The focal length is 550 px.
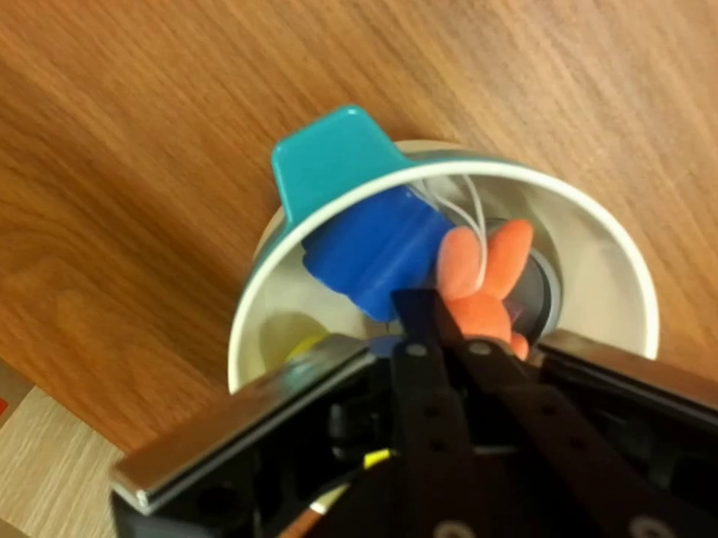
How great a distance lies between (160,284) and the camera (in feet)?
0.683

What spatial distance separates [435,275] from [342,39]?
86mm

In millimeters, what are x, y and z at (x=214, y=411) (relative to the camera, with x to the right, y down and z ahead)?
(-27, 27, 102)

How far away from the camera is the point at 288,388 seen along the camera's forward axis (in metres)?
0.111

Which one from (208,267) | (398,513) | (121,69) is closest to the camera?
(398,513)

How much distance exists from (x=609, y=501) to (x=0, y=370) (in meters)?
0.253

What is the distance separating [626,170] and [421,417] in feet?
0.523

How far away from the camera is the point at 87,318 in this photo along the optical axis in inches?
8.25

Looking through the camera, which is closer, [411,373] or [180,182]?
[411,373]

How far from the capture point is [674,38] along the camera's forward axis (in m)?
0.198

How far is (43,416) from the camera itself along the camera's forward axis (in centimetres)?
24.1

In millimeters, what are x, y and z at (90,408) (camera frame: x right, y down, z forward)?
(-113, 59, 225)

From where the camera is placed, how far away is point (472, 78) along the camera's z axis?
195 mm

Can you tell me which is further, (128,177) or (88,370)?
(88,370)

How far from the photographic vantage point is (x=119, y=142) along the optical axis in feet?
0.616

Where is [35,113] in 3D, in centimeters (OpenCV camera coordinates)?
(-11.1, -5.3, 18.1)

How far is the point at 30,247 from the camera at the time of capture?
7.75 inches

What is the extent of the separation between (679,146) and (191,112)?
0.179 metres

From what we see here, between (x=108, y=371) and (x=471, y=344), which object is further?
(x=108, y=371)

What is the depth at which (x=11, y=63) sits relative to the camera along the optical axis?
17.5cm

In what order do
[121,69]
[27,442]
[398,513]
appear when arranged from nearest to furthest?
[398,513] < [121,69] < [27,442]

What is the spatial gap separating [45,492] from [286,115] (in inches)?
7.28

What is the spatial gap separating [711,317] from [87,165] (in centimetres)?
25.7
